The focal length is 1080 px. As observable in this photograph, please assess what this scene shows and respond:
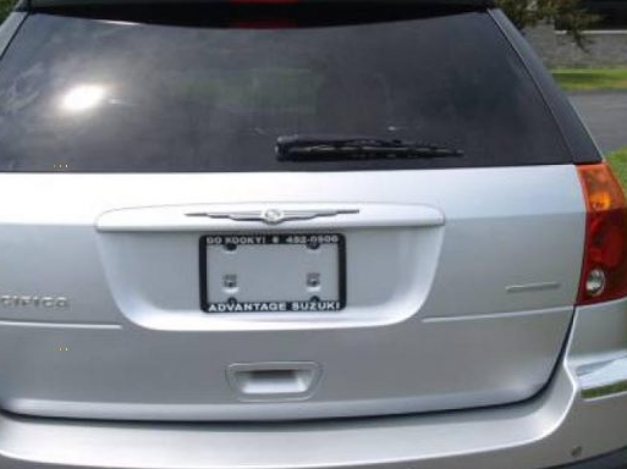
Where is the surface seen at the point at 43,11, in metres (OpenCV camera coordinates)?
(-0.76, -0.62, 3.05)

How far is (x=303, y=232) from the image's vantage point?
2.64 m

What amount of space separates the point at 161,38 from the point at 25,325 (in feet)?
2.83

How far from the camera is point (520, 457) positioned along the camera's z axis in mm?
2687

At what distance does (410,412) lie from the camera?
8.85ft

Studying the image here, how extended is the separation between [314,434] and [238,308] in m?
0.36

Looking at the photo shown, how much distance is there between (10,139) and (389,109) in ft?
3.23

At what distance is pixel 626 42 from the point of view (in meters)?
46.4

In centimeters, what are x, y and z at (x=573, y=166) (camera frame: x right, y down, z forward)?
(69, -18, 289)

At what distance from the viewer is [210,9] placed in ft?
9.79

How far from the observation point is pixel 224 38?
296cm

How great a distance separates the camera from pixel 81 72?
288 cm

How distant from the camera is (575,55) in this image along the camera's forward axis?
45890 mm

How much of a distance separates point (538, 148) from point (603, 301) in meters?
0.44

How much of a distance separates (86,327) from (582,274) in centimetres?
128

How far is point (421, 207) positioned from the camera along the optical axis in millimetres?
2678

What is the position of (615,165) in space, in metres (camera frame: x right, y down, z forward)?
(3.69, -0.84, 13.34)

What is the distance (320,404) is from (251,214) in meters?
0.50
